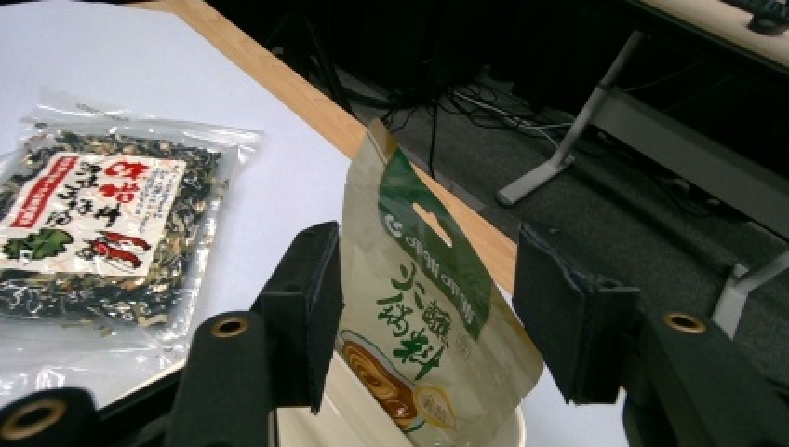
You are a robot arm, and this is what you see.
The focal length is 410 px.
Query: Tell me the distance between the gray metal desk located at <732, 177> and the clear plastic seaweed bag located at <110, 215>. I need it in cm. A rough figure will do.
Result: 160 cm
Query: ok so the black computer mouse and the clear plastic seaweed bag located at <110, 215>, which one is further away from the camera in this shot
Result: the black computer mouse
